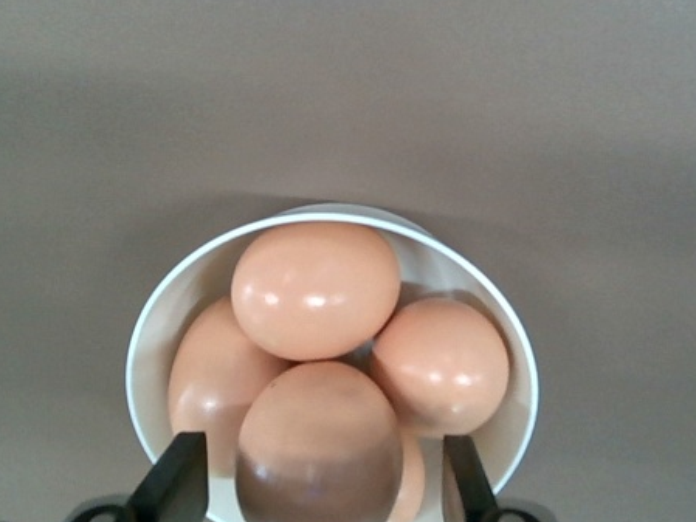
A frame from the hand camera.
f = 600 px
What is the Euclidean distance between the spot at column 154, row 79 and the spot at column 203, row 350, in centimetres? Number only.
9
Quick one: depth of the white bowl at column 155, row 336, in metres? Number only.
0.18
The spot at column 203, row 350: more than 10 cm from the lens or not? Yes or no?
yes
